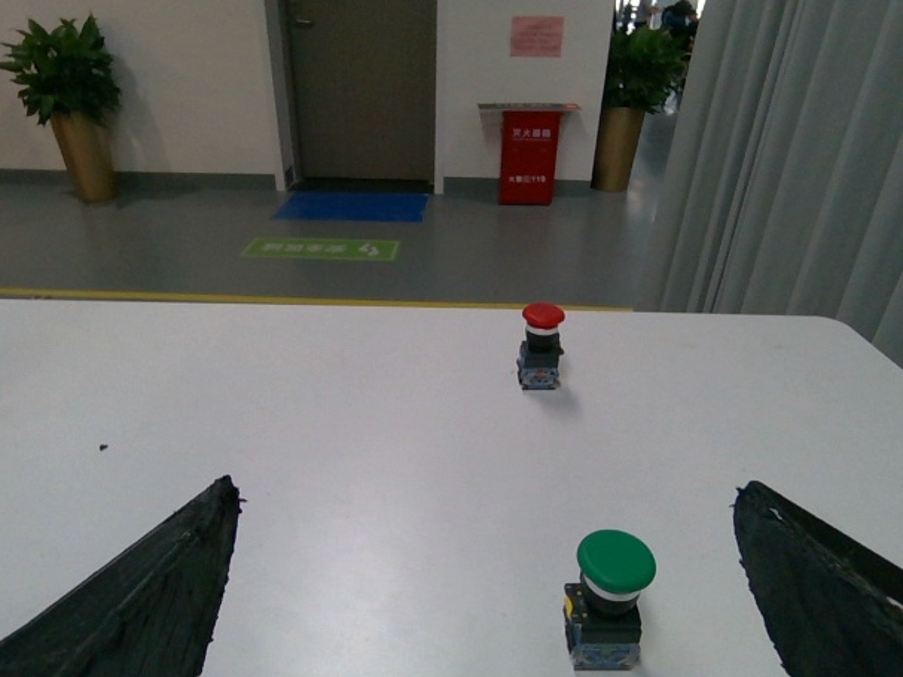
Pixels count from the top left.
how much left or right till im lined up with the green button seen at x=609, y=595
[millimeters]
79 millimeters to the right
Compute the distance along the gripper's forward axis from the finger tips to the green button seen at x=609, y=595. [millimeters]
~114 millimeters
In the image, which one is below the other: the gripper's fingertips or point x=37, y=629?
point x=37, y=629
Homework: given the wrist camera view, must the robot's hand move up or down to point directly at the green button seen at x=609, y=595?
down
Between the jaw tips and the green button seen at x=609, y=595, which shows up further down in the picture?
the green button seen at x=609, y=595
